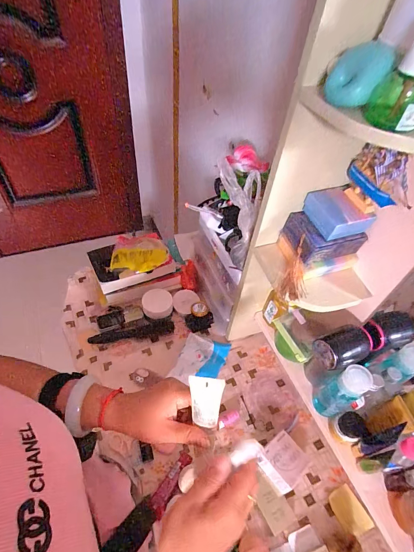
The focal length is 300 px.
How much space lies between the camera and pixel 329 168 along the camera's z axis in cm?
48.0

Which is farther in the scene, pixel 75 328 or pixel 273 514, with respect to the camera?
pixel 75 328

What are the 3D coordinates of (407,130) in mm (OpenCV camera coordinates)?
(176, -125, 292)

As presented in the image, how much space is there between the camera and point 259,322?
0.718 metres

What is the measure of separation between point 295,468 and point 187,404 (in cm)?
36.7

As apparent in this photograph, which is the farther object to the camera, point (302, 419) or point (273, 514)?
point (302, 419)

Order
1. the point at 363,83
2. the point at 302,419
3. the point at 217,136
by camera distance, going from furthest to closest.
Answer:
the point at 217,136
the point at 302,419
the point at 363,83

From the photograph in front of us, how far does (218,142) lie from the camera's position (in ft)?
3.082

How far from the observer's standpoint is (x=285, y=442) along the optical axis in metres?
0.569

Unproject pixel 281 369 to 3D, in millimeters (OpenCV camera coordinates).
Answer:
(181, 233, 716)

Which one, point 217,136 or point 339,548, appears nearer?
point 339,548

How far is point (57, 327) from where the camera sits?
0.754 m

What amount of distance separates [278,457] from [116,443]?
0.323m

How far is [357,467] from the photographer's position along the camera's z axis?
19.34 inches

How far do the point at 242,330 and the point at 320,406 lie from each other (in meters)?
0.252

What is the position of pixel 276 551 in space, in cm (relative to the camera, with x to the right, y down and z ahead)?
(12.3, 48.4, 47.3)

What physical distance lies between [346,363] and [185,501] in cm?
35.0

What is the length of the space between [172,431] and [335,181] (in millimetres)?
436

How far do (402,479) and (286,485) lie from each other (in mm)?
185

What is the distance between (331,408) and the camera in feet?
1.701

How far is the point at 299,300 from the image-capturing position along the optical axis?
467 mm

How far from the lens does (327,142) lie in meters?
0.446

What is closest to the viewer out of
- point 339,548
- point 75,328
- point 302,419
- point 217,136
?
point 339,548
